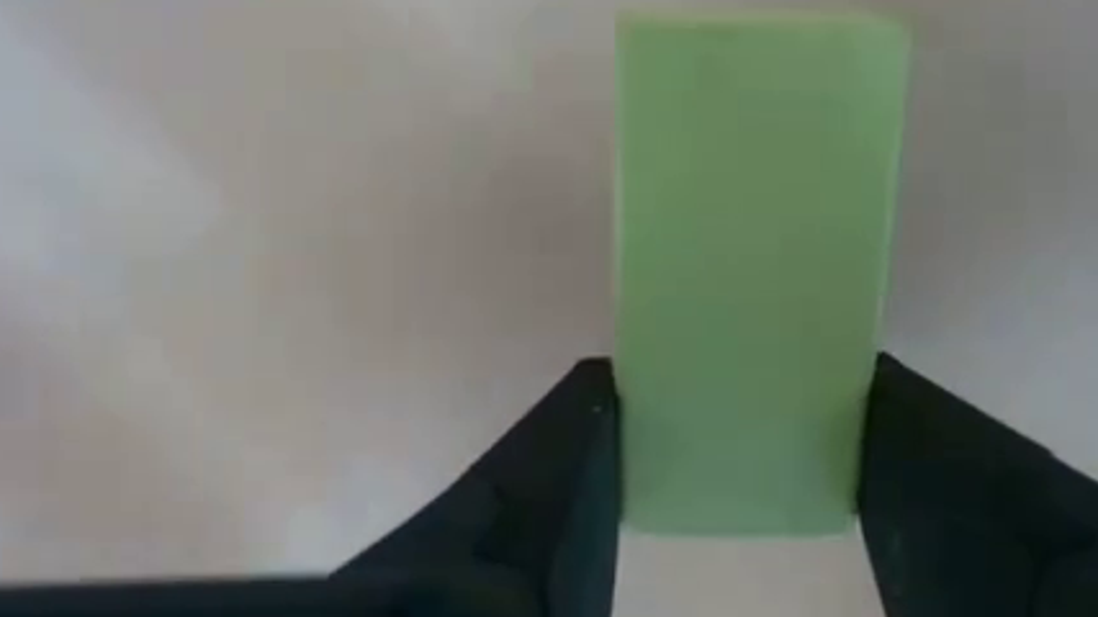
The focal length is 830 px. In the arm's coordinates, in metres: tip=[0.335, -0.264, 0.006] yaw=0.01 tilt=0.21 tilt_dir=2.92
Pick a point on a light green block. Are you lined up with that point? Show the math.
Light green block: at (762, 242)
Where the gripper would land: (733, 405)
Error right in the picture ≈ 0.003 m
Error up in the picture ≈ 0.025 m
Picture right, in the arm's axes = (cos(yaw), sin(yaw)) = (cos(0.01), sin(0.01)) = (1.000, 0.010)
Picture up, in the arm's axes = (-sin(yaw), cos(yaw)) = (-0.010, 1.000)
Move = error right × picture right + error up × picture up = 0.003 × (1.000, 0.010) + 0.025 × (-0.010, 1.000) = (0.003, 0.025) m
Target = tip + move = (0.335, -0.264) + (0.003, 0.025) = (0.338, -0.239) m
Distance to move = √(0.003² + 0.025²) = 0.025 m
Lined up (within 0.02 m)? 0.025 ≥ 0.02, so no
